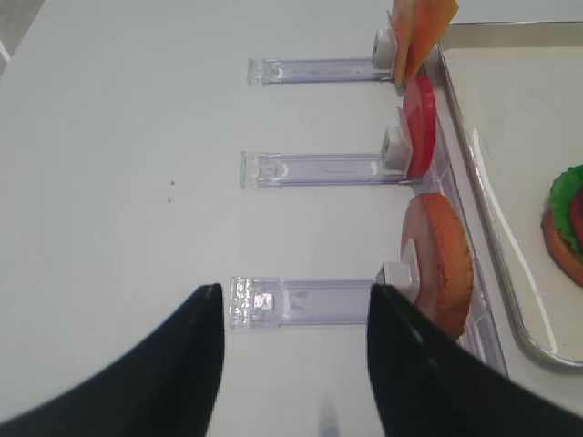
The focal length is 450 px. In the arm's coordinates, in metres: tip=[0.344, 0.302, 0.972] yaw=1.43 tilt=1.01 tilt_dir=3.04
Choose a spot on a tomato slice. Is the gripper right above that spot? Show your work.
Tomato slice: pixel (420, 99)
Going straight down, the gripper lands at: (312, 431)
Error right in the image: about 0.093 m
Error up in the image: about 0.214 m
Image right, in the arm's axes = (cos(yaw), sin(yaw)) = (cos(1.43), sin(1.43)) = (0.140, 0.990)
Image up, in the arm's axes = (-sin(yaw), cos(yaw)) = (-0.990, 0.140)
Move = error right * image right + error up * image up = 0.093 * (0.140, 0.990) + 0.214 * (-0.990, 0.140) = (-0.199, 0.122) m
New position = tip + move = (0.344, 0.302) + (-0.199, 0.122) = (0.145, 0.424) m
Distance to move = sqrt((-0.199)^2 + 0.122^2) = 0.233 m
Lined up (within 0.02 m)? 0.233 >= 0.02, so no
